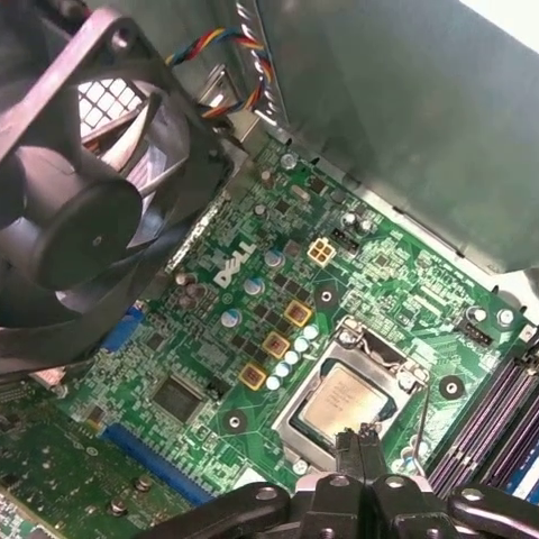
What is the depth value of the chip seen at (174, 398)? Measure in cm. 21.5
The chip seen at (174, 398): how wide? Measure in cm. 2.1
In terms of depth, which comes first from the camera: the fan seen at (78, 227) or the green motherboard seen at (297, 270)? fan
